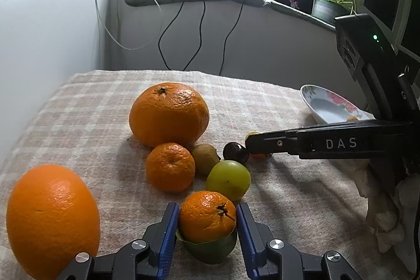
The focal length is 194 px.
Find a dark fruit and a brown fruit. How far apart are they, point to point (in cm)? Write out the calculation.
Dark fruit: at (234, 152), depth: about 16.9 cm
Brown fruit: at (205, 158), depth: about 15.7 cm
Difference across the image: about 2.6 cm
Depth difference = 16.9 - 15.7 = 1.2 cm
Straight-line distance = sqrt(difference across the image^2 + depth difference^2) = sqrt(2.6^2 + 1.2^2) = 2.9 cm
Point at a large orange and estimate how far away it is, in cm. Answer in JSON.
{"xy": [53, 220], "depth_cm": 6.5}
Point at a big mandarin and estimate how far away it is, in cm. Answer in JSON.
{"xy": [169, 112], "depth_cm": 14.6}
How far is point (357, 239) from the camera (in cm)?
13.2
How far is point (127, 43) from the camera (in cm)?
47.4
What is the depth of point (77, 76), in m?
0.266
